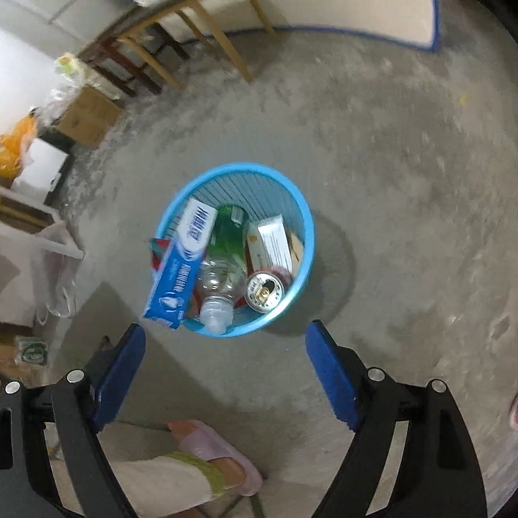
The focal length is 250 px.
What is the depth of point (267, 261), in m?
0.364
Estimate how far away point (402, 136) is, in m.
0.401
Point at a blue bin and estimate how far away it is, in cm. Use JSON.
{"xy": [260, 189], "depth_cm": 37.2}
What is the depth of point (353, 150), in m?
0.460
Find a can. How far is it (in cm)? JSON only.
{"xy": [265, 288], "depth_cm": 33.3}
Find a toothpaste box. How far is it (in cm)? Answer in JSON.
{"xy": [171, 292], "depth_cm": 28.1}
